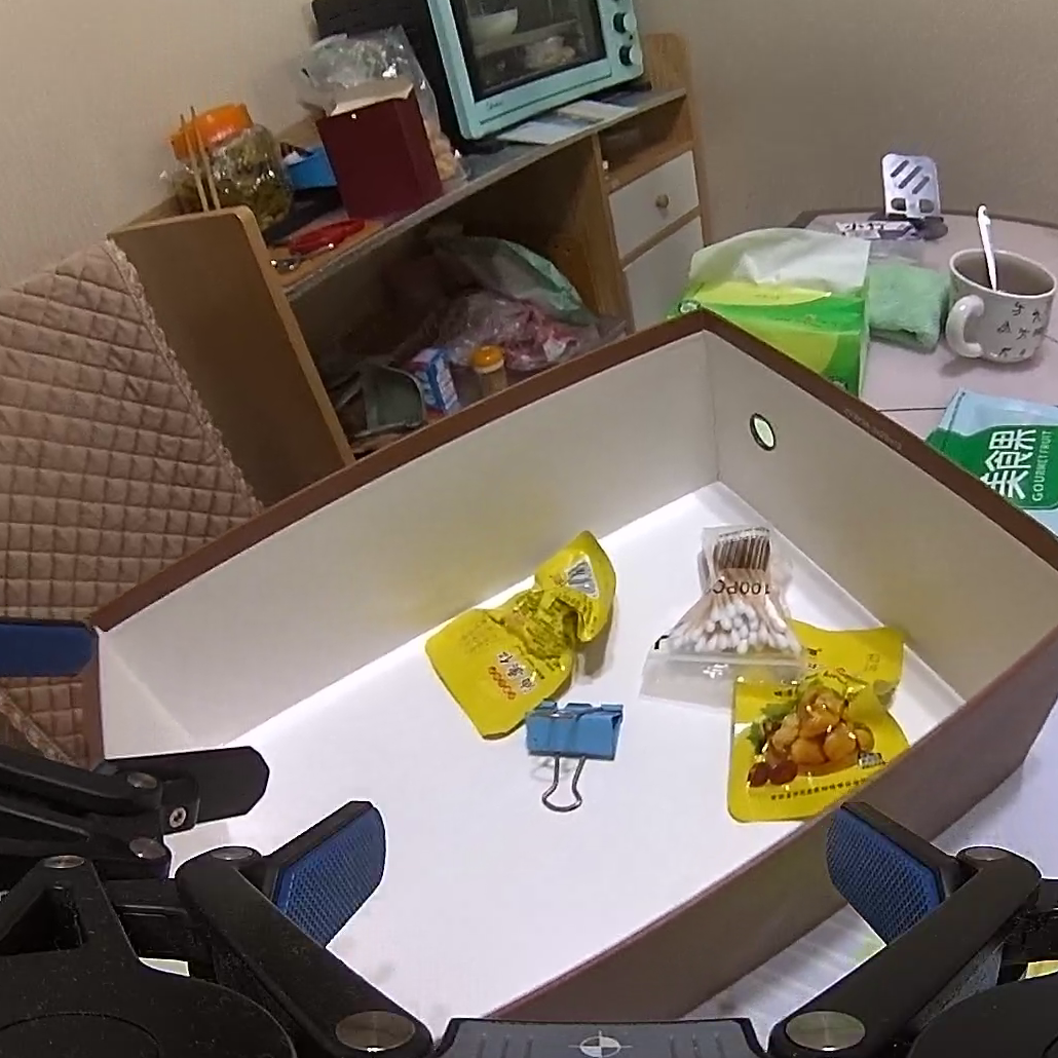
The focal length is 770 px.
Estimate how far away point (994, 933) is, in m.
0.072
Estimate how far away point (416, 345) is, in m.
1.107
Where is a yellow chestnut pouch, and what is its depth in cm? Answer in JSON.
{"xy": [506, 658], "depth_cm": 38.5}
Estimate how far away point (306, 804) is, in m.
0.356
